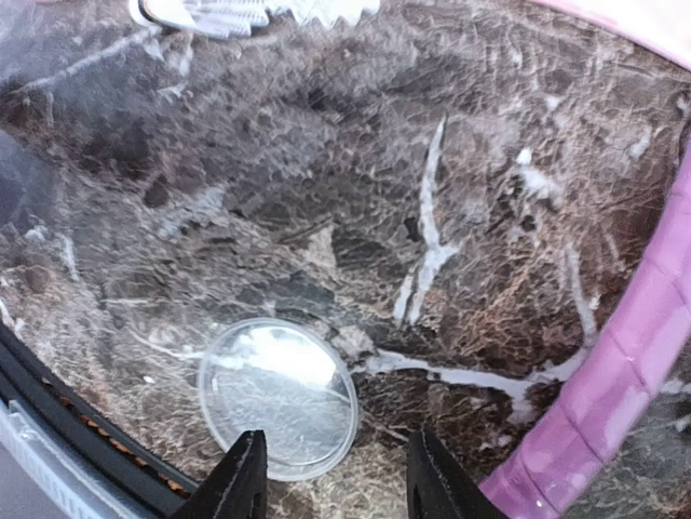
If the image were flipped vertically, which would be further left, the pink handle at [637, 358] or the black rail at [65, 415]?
the black rail
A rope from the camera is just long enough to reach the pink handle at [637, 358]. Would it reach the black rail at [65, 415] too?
no
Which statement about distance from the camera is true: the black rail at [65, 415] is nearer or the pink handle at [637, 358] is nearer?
the pink handle is nearer
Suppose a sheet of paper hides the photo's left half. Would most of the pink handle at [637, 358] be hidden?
no
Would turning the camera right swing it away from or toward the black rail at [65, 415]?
away from
